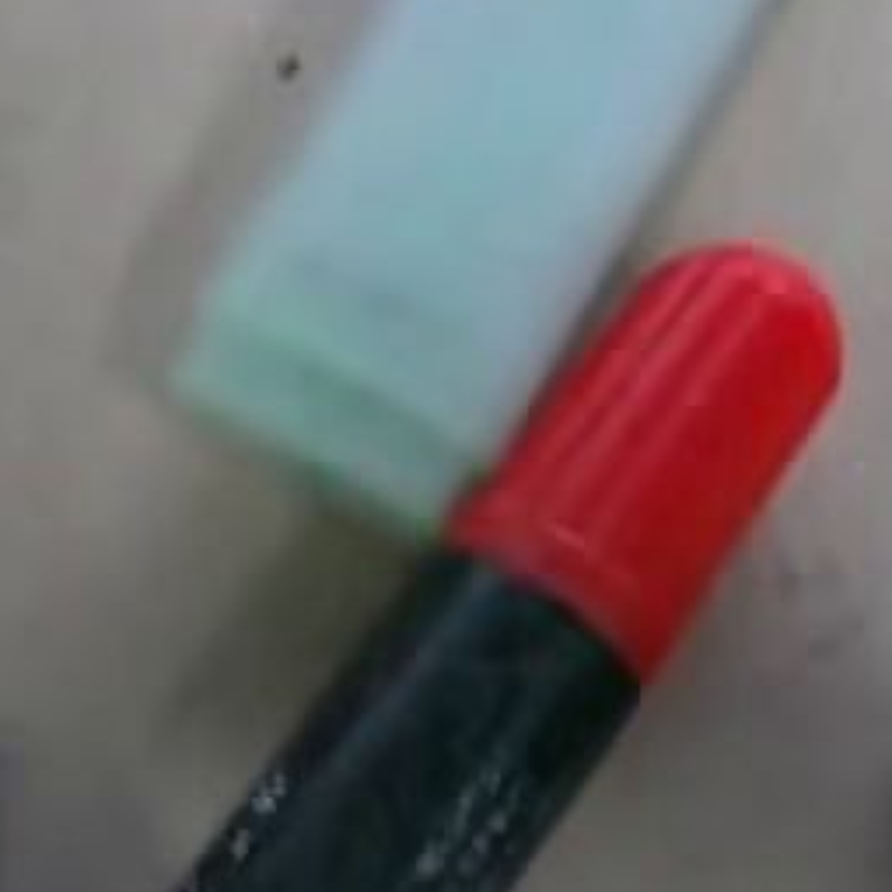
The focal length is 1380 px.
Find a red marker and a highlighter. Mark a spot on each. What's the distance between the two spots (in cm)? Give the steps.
Red marker: at (407, 806), depth ≈ 8.7 cm
Highlighter: at (536, 124), depth ≈ 9.6 cm
Difference in the image plane ≈ 4.8 cm
Depth difference = 9.6 − 8.7 = 0.9 cm
Distance = √(difference in the image plane² + depth difference²) = √(4.8² + 0.9²) = 4.9 cm
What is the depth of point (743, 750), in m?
0.103
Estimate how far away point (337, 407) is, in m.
0.095
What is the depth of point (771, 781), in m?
0.103
